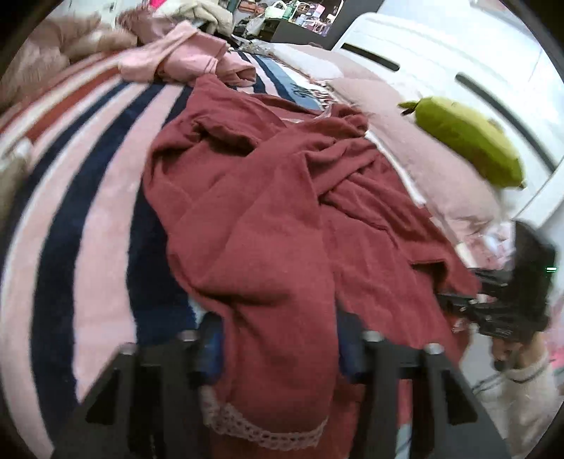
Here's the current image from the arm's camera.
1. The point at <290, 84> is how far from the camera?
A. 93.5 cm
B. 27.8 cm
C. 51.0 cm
C. 51.0 cm
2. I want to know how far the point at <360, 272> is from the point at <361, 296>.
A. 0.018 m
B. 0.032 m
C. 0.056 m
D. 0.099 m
A. 0.018 m
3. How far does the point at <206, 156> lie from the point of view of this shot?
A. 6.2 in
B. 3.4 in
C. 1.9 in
A. 6.2 in
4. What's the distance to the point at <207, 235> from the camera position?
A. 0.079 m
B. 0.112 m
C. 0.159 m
B. 0.112 m
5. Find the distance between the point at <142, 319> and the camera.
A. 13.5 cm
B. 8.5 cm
B. 8.5 cm
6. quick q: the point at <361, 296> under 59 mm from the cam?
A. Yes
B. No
B. No
